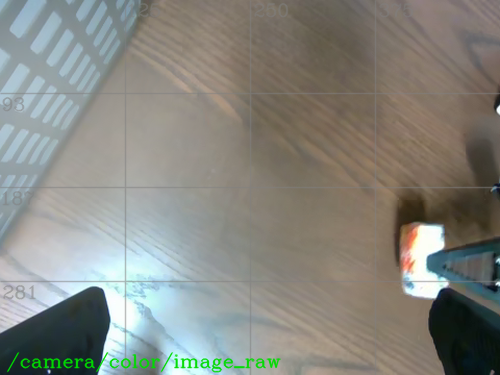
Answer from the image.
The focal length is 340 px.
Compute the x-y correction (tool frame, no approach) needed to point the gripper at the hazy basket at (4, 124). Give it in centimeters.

Left: 17.0 cm, up: 1.4 cm.

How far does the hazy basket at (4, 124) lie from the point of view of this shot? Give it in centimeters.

~21.7 cm.

